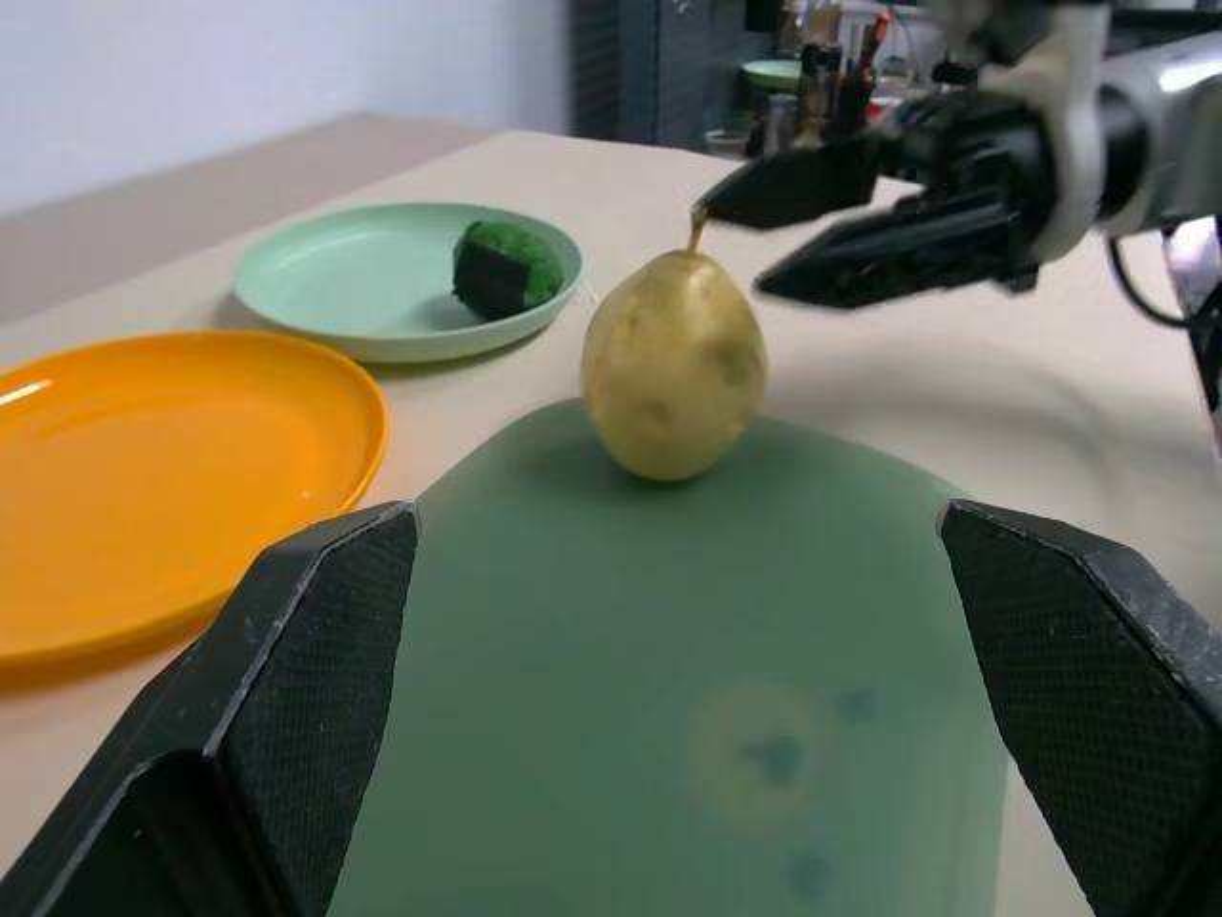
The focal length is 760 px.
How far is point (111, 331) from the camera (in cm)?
42.2
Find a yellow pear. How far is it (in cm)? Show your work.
Location: (673, 358)
Edge pixels: (618, 286), (727, 450)
Apparent size = √((727 − 618)² + (450 − 286)²) = 197 px
True size ≈ 7.1 cm
Depth = focal length × true size / apparent size = 760 × 7.1 / 197 = 27.4 cm
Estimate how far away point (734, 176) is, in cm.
29.3
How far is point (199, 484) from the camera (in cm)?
30.2
